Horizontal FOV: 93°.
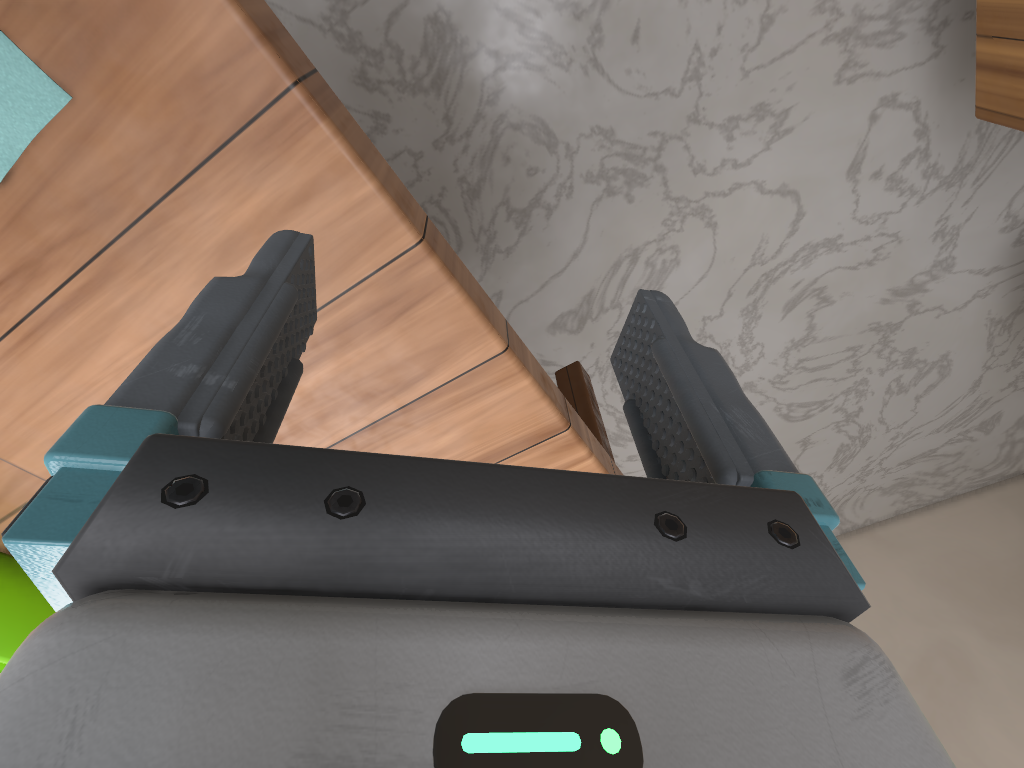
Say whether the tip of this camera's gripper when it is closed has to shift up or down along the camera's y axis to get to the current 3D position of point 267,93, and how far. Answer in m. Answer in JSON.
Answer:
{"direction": "up", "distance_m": 0.167}

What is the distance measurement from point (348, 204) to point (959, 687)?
2.491 metres

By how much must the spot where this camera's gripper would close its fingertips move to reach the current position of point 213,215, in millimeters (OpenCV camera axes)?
(-215, -103, 220)

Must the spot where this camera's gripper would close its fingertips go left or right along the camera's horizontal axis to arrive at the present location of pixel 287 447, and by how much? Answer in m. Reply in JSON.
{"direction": "left", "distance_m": 0.019}

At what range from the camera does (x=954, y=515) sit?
6.742 feet

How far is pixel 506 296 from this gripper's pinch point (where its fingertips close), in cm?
120.7

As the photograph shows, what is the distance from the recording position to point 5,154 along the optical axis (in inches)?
13.20

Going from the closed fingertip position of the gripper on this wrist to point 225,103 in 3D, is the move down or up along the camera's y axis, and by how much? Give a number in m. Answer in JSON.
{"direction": "up", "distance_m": 0.161}

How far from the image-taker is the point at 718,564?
64 millimetres

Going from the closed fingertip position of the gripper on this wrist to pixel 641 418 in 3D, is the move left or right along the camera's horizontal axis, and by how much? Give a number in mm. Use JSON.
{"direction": "right", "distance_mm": 47}

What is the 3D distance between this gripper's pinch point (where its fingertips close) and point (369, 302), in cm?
30.2

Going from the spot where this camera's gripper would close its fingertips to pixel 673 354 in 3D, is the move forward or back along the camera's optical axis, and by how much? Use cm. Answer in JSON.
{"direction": "back", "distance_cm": 2.7}

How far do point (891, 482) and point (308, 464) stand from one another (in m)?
2.530

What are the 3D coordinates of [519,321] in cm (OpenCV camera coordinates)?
(2.1, -17.7, 139.3)

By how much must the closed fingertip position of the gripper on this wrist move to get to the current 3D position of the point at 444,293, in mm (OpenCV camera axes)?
(-48, -54, 275)

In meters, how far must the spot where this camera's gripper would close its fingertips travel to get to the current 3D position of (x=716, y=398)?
0.075

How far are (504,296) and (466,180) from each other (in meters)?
0.319

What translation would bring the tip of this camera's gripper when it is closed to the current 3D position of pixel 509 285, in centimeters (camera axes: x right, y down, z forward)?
(0.4, -24.0, 116.7)

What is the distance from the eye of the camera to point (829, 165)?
1.169 metres

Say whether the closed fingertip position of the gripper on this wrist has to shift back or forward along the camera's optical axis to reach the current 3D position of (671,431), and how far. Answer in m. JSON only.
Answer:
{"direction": "back", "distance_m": 0.030}
